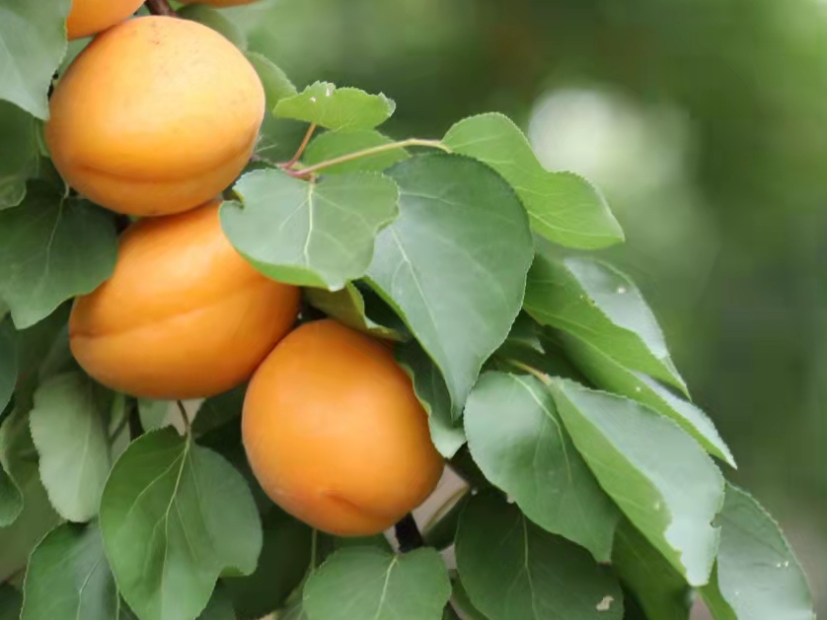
<question>Tell me the distance between the camera and the spot at pixel (223,285). In cm, please. No need to be exact. Number only.</question>
<answer>53</answer>
<question>Report the depth value at the orange apricot at (180,312). In cm, please. No need to be exact. Number only.</question>
<answer>52</answer>
<question>Looking at this photo, what's the depth of the spot at pixel (558,202) in cm? No need to be exact. Number only.</question>
<answer>54</answer>
<question>Where along the depth axis is the cluster of apricot at (136,70), counting from the camera in cm? No need to be exact. Number only.</question>
<answer>53</answer>
<question>In this picture, how far from the camera is the spot at pixel (90,110) in cm? No need to be exact. Number only.</question>
<answer>52</answer>
<question>Estimate depth: the spot at pixel (113,222). In cm, please. No need to be exact. Number only.</question>
<answer>54</answer>
<question>Roughly how far is the cluster of apricot at (136,70) from the orange apricot at (180,312) in the actual scene in cm? No need to be exact. Number only.</question>
<answer>5</answer>
